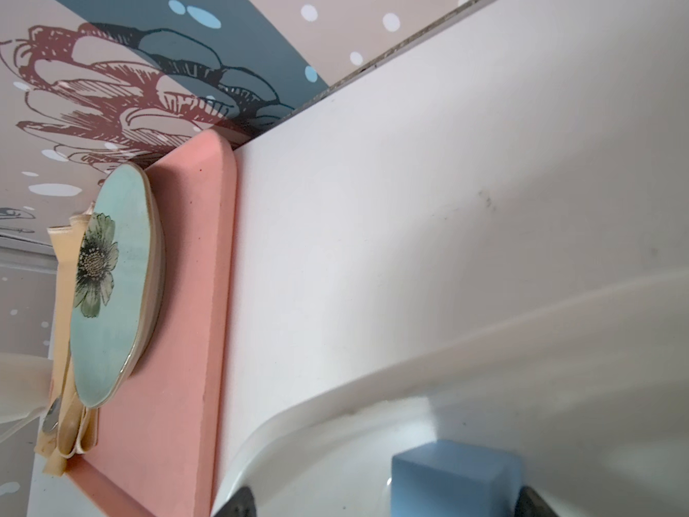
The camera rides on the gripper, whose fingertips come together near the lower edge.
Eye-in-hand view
does the gripper need to shift left to line up with the small blue block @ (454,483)
(Y/N) -> N.
Need depth of the small blue block from the camera. A rough figure will do. Say it as you would aloud. -> Nine centimetres.
